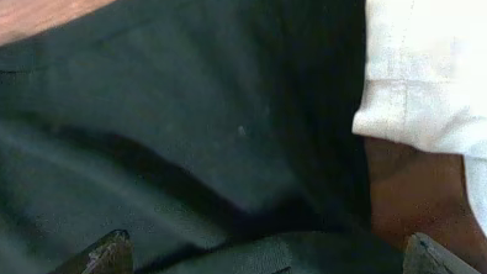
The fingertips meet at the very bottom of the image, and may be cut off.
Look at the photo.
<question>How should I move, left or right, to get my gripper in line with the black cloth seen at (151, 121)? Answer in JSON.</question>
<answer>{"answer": "left"}</answer>
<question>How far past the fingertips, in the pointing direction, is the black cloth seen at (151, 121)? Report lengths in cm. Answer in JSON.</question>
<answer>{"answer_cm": 10.5}</answer>
